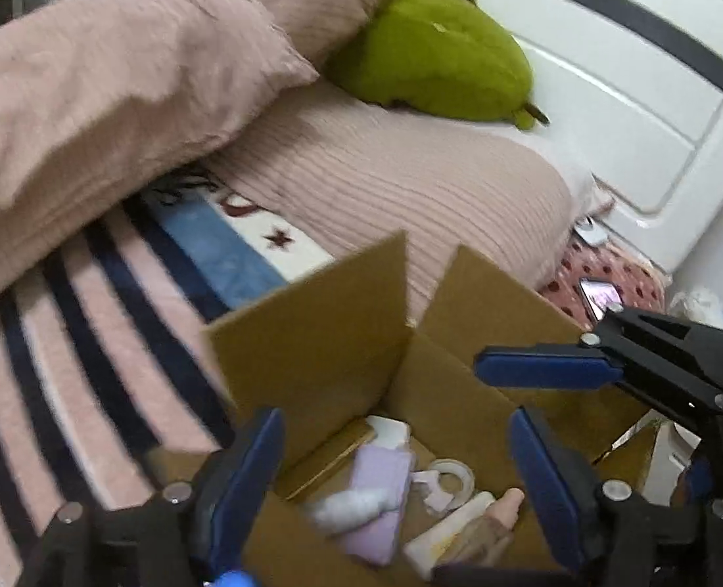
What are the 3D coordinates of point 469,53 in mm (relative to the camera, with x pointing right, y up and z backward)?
(148, 349, -493)

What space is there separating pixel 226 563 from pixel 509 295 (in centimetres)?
19.3

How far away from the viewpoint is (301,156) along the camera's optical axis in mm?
467

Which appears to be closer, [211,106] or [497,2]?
[211,106]

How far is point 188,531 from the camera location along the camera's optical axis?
6.7 cm

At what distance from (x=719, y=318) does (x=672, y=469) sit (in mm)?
279

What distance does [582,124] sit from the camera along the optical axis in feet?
1.839

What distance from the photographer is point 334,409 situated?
0.256 m

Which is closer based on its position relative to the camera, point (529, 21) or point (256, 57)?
point (256, 57)

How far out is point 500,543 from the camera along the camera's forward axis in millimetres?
224

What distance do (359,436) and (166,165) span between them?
1.166 ft

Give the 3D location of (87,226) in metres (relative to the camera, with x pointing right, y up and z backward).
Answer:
(-0.348, 0.086, -0.418)

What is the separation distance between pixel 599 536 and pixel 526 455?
0.037 metres

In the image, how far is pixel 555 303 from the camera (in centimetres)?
46.7

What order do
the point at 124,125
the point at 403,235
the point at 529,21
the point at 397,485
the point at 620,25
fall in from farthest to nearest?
the point at 529,21 > the point at 620,25 > the point at 124,125 > the point at 397,485 > the point at 403,235

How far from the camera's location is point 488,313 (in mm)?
226

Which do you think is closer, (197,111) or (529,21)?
(197,111)

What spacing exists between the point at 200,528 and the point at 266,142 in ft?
1.618

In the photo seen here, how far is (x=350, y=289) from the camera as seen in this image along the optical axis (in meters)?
0.209

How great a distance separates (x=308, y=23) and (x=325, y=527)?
0.524 metres

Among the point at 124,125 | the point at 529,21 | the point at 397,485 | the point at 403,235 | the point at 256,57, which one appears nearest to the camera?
the point at 403,235

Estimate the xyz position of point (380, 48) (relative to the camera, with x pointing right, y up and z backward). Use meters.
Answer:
(0.021, 0.365, -0.520)

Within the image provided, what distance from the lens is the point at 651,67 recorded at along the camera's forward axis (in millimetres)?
441
